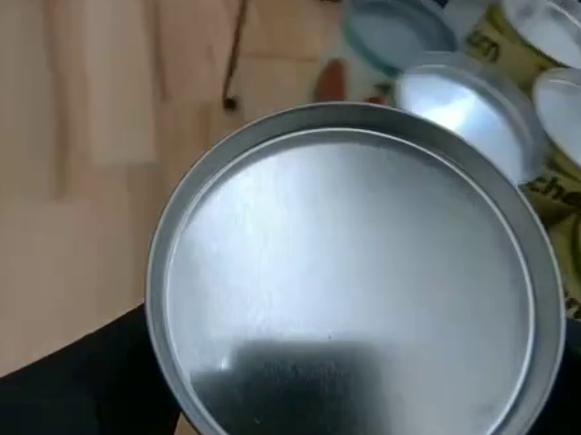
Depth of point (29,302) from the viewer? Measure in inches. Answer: 8.9
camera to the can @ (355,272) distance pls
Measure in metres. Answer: 0.080
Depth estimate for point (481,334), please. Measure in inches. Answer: 3.0
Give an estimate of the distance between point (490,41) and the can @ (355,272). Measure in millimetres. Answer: 196
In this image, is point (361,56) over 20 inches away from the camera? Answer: No
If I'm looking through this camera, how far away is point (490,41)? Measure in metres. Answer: 0.220
